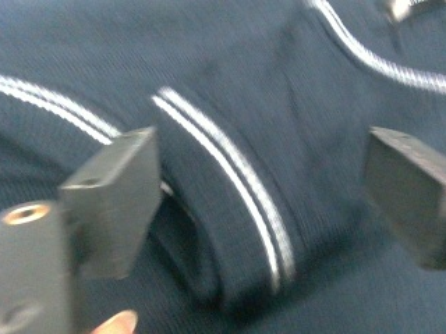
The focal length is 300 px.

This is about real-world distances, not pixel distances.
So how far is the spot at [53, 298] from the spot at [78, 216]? 2.9 centimeters
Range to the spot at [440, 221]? 7.2 centimeters
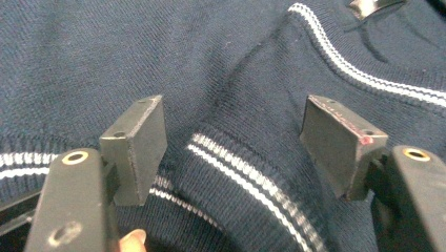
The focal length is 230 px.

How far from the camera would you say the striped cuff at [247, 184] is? 9.2 centimeters
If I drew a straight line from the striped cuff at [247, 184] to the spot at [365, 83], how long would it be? 10.0 centimeters
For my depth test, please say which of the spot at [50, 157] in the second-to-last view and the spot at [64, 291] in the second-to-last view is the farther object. the spot at [50, 157] in the second-to-last view
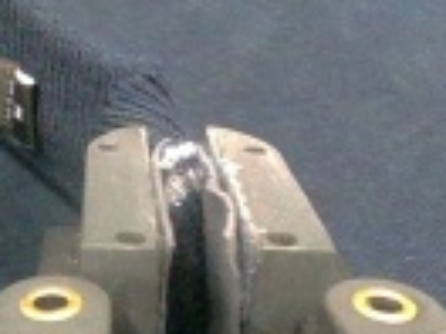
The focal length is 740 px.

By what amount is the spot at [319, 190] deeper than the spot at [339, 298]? 12.0 centimeters
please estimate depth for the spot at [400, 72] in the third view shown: 22.6 centimeters
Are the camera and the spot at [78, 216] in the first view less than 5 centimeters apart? no
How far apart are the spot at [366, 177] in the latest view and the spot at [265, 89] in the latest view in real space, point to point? 4.1 centimeters
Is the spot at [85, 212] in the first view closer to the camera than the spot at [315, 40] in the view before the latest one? yes
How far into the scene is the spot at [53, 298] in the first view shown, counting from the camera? 5.2 centimeters
